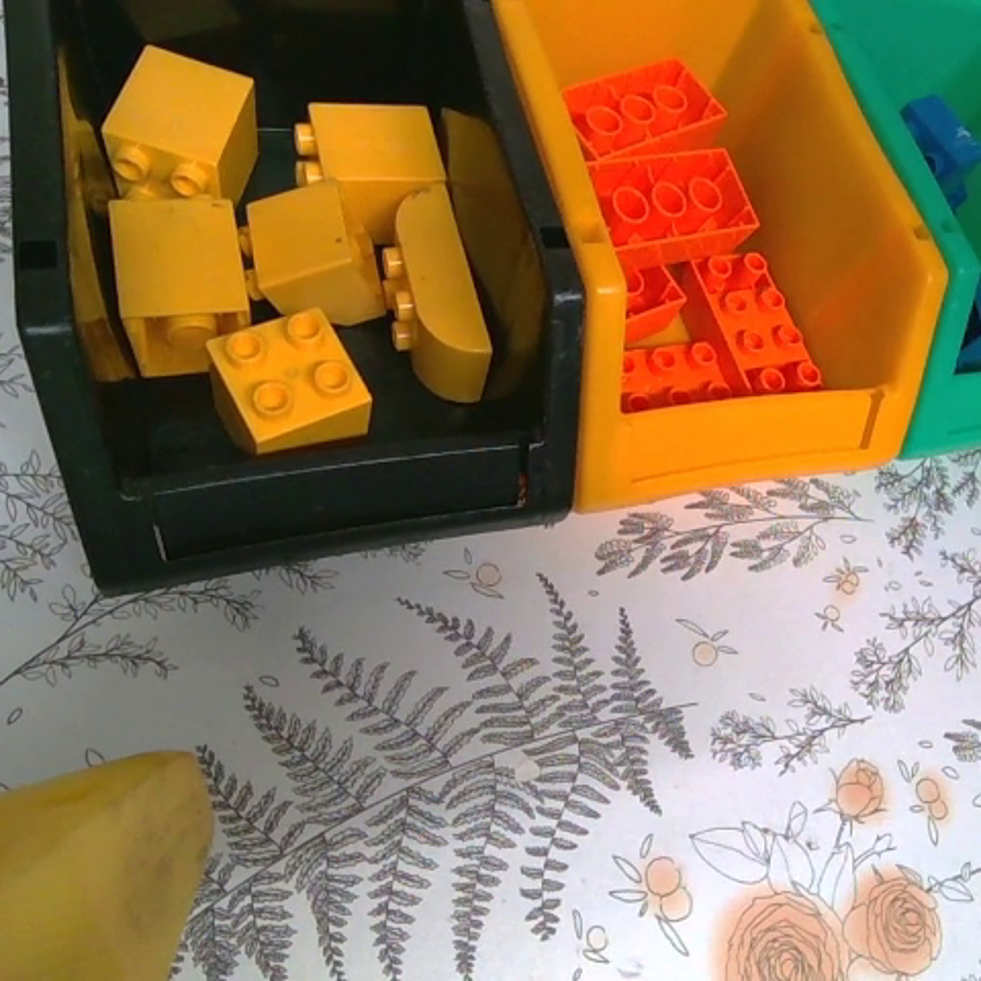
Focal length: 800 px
To reach the black bin @ (174, 505), the hand has to go left.
Measured at the fingertips, my distance to the red-orange lego @ (646, 111) is 25 centimeters.
The fingertips would come level with the yellow-orange bin @ (847, 244) after a forward move of 21 centimeters.
For the TCP to aim directly at the yellow-orange bin @ (847, 244), the required in-plane correction is 9 centimeters right and 3 centimeters up.
